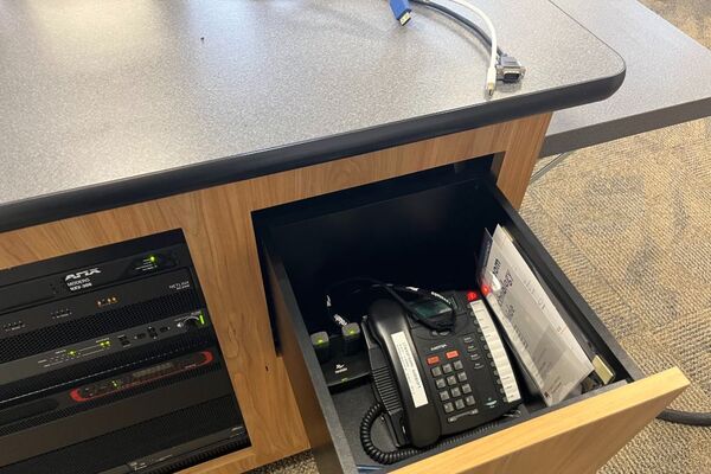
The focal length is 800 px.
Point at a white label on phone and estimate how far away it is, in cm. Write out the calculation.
Position in the image: (410, 369)
Endpoints: (397, 333), (422, 404)
Size in pixels = √((422 − 397)² + (404 − 333)²) = 75 px
Physical size ≈ 9.8 cm
Depth = focal length × physical size ÷ size in pixels = 800 × 9.8 ÷ 75 = 104.5 cm
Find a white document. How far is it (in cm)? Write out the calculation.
Position in the image: (530, 319)
Endpoints: (487, 234), (570, 390)
Size in pixels = √((570 − 487)² + (390 − 234)²) = 177 px
Physical size ≈ 22.4 cm
Depth = focal length × physical size ÷ size in pixels = 800 × 22.4 ÷ 177 = 101.2 cm
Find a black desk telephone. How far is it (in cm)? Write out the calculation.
Position in the image: (434, 369)
Endpoints: (408, 456), (458, 293)
Size in pixels = √((458 − 408)² + (456 − 293)²) = 170 px
Physical size ≈ 22.8 cm
Depth = focal length × physical size ÷ size in pixels = 800 × 22.8 ÷ 170 = 107.3 cm
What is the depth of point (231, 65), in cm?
93.7
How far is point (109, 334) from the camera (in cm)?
102.8
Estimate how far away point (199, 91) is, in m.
0.900
